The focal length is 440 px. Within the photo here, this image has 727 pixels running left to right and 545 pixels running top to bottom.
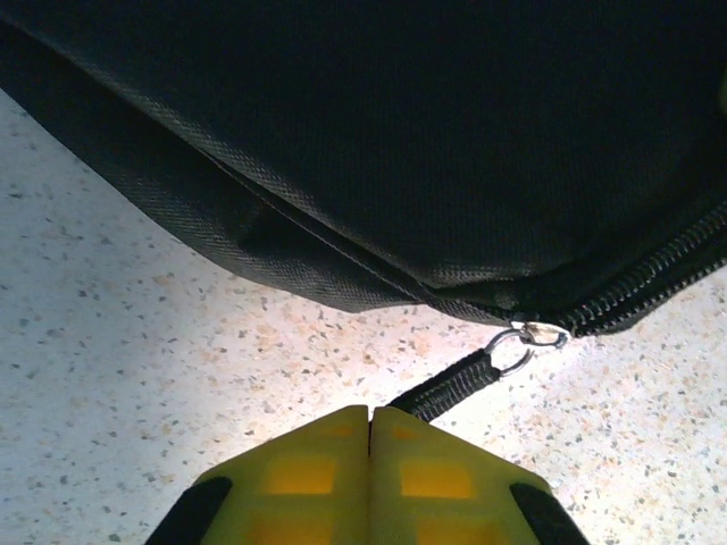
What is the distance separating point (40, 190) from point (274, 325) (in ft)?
0.290

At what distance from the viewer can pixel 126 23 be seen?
0.401 ft

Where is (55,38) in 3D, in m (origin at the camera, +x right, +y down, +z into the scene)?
(-0.085, -0.065, 0.121)

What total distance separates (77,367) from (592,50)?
19.7cm

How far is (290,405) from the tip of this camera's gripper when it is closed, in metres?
0.076

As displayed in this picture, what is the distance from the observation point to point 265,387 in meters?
0.160

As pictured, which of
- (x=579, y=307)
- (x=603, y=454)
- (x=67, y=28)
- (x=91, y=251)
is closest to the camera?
(x=579, y=307)

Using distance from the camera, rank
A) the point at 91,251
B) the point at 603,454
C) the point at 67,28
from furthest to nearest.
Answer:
the point at 603,454 → the point at 91,251 → the point at 67,28

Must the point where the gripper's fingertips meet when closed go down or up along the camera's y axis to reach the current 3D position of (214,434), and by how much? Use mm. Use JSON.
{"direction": "down", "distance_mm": 25}

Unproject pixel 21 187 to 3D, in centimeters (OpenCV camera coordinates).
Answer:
(-11.2, -2.7, 14.3)

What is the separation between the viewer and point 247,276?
15.0 cm

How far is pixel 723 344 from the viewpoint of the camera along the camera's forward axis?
179mm

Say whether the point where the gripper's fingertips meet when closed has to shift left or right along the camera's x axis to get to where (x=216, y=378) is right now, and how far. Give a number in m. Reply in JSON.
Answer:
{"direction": "left", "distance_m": 0.054}

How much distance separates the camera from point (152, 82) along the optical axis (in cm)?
12.1

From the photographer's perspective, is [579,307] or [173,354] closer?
[579,307]

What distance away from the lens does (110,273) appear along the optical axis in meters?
0.149

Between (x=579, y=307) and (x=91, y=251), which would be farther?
(x=91, y=251)

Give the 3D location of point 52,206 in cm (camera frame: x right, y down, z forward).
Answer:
(-10.3, -2.2, 14.4)

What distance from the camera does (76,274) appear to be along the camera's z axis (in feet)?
0.486

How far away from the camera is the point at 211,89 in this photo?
123 millimetres

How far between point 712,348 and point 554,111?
12.7cm

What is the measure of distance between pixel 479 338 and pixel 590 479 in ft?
0.260

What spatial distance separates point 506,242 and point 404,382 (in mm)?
79

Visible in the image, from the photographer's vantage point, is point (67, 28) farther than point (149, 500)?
No

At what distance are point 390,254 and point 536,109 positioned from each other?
0.065 metres

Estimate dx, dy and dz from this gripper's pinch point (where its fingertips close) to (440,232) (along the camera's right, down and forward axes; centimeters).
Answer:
(1.8, -4.4, 1.8)

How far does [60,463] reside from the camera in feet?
0.512
